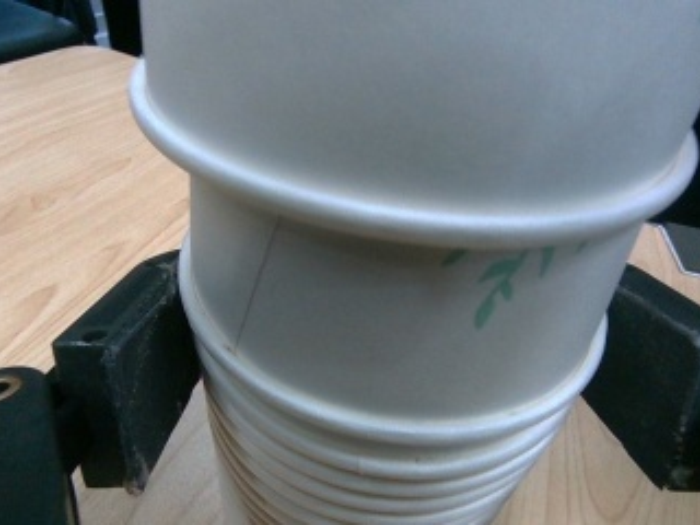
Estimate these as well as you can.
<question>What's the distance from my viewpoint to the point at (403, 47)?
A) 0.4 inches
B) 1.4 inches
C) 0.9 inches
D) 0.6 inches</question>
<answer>B</answer>
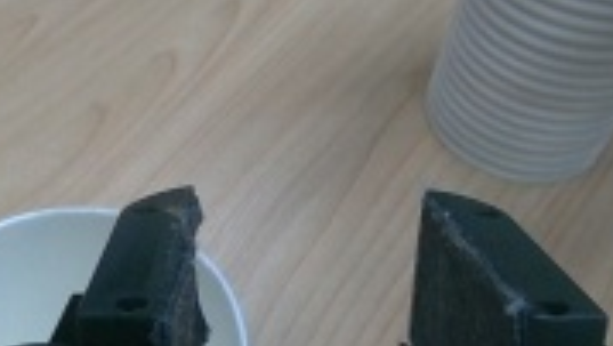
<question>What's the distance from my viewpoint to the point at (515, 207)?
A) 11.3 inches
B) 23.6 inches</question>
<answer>A</answer>
